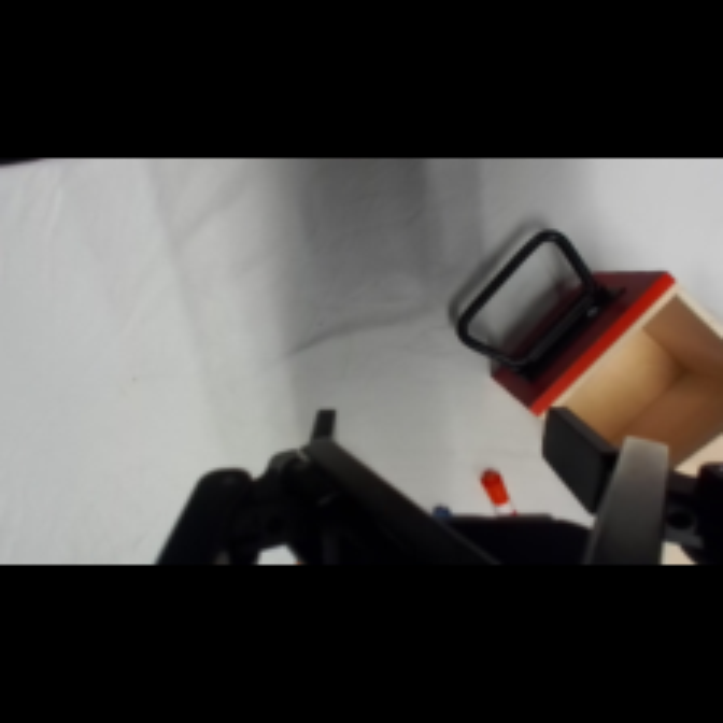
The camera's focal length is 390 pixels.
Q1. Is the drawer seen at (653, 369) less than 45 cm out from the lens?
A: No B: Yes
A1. B

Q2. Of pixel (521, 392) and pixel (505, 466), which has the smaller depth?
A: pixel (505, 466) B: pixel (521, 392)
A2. B

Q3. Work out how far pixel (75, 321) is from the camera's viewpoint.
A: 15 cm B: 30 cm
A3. B

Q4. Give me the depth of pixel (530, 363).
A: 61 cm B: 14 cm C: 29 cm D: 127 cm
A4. C

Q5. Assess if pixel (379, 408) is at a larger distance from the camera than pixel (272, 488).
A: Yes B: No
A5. A

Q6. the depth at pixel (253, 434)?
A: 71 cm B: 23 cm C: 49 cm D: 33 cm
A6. D

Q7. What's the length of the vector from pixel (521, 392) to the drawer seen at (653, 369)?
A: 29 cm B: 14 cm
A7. B

